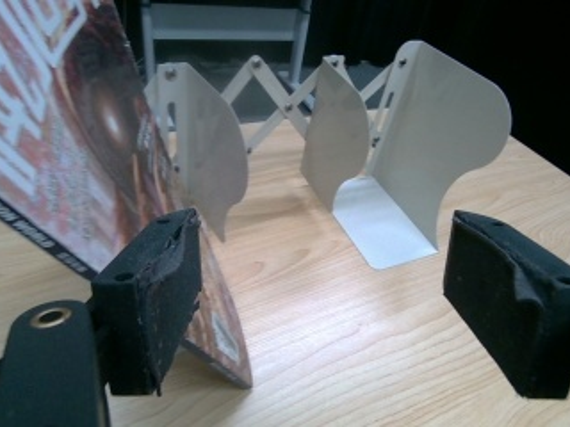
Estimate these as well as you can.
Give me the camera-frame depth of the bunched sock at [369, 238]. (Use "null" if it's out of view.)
null
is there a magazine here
Yes
